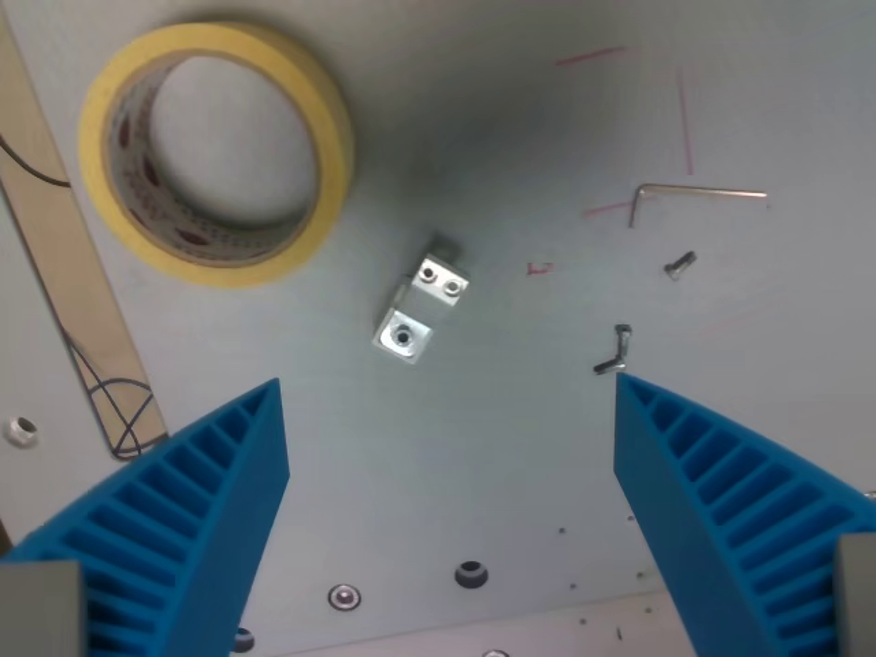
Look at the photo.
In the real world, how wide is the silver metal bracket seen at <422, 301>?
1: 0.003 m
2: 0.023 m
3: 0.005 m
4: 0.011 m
2
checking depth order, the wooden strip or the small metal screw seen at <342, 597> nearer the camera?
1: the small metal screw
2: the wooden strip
2
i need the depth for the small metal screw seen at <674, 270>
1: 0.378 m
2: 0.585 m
1
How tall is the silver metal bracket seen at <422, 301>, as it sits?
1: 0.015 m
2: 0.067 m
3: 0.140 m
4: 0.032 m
4
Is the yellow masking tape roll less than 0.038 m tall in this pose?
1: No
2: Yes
1
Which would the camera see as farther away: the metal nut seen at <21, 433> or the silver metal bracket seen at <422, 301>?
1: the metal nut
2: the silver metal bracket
1
